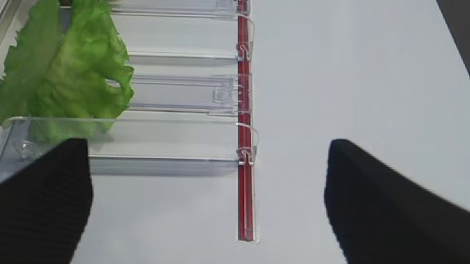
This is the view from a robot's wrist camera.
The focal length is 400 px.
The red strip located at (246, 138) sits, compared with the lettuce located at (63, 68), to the right in the photo.
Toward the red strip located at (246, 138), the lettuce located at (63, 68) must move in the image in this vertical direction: down.
